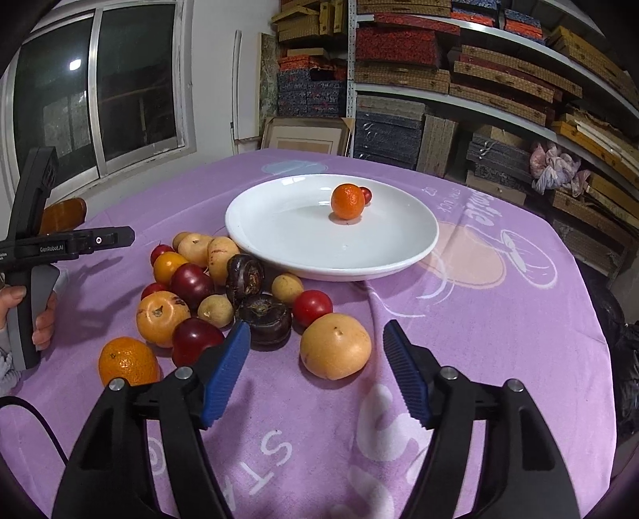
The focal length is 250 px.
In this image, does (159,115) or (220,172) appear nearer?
(220,172)

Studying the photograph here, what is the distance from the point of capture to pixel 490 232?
0.341m

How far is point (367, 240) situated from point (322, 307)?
0.134 meters

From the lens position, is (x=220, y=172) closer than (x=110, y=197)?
Yes

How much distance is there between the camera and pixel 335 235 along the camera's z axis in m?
0.292

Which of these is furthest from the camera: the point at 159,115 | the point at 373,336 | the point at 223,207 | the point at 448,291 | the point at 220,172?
the point at 159,115

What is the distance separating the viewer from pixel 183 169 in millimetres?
1254

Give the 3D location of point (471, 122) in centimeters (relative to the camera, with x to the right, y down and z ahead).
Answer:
(84.4, -76.2, 97.0)

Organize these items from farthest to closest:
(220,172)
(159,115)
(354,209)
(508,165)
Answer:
1. (159,115)
2. (508,165)
3. (220,172)
4. (354,209)

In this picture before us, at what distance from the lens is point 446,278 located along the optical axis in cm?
24.4

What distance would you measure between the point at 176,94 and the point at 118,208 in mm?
1155

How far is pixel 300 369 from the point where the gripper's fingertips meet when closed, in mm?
53

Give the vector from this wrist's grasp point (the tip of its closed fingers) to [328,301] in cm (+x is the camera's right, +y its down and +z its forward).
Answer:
(0.8, -0.7, 5.5)

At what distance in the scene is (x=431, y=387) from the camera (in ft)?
0.219

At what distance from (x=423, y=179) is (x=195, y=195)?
53.1 cm

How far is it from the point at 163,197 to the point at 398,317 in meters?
0.502

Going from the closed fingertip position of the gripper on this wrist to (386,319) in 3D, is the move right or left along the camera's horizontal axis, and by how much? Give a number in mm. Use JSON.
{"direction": "right", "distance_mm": 55}

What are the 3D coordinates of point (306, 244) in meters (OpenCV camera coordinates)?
(-0.011, -0.021, 0.275)

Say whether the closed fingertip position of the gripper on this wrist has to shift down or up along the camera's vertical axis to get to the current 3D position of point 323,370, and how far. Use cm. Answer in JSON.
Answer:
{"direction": "down", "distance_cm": 3.0}

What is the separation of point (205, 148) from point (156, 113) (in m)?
0.437

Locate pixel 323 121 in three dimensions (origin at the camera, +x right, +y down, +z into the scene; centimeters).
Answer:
(4.6, -85.0, 130.1)

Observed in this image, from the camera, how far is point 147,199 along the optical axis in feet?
1.433

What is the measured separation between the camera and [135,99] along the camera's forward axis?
92.7cm

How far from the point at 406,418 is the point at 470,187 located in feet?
4.212

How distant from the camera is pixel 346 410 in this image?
136 millimetres

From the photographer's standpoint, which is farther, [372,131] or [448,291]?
[372,131]

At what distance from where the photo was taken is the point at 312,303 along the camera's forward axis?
18.0 centimetres
